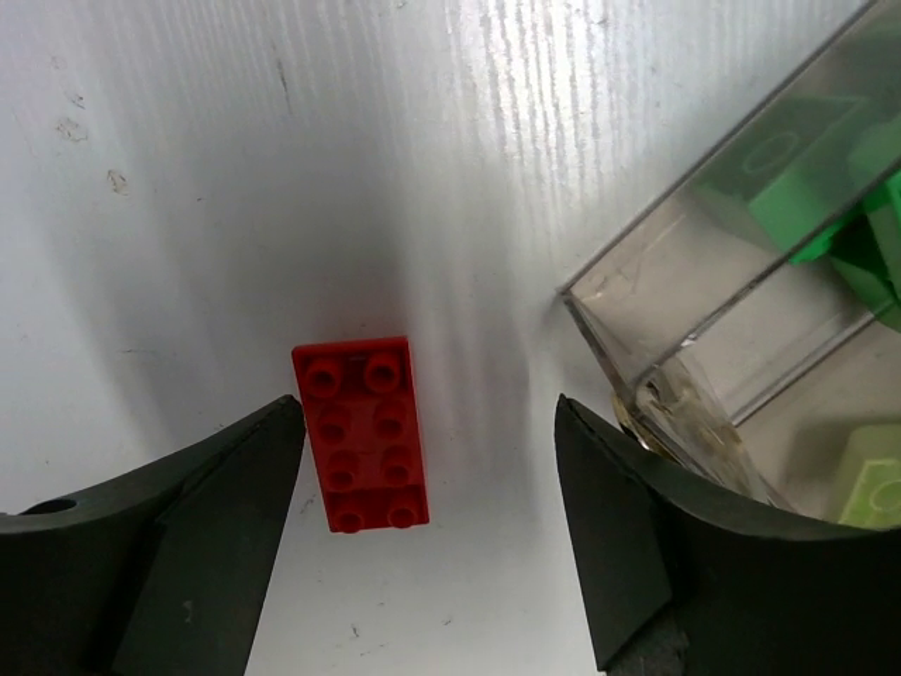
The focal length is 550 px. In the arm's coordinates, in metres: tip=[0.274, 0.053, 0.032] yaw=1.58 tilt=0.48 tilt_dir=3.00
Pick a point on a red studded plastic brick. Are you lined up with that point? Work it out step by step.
Red studded plastic brick: at (358, 397)
Going straight down, the gripper lands at: (424, 369)
Error right in the picture: about -0.019 m
Error up in the picture: about 0.001 m
Picture right, in the arm's axes = (cos(yaw), sin(yaw)) = (cos(1.58), sin(1.58)) = (-0.009, 1.000)
Picture up, in the arm's axes = (-sin(yaw), cos(yaw)) = (-1.000, -0.009)
Move = error right * picture right + error up * picture up = -0.019 * (-0.009, 1.000) + 0.001 * (-1.000, -0.009) = (-0.001, -0.019) m
New position = tip + move = (0.274, 0.053) + (-0.001, -0.019) = (0.273, 0.034) m
Distance to move = sqrt((-0.001)^2 + (-0.019)^2) = 0.019 m
Lined up (within 0.02 m)? 0.019 < 0.02, so yes
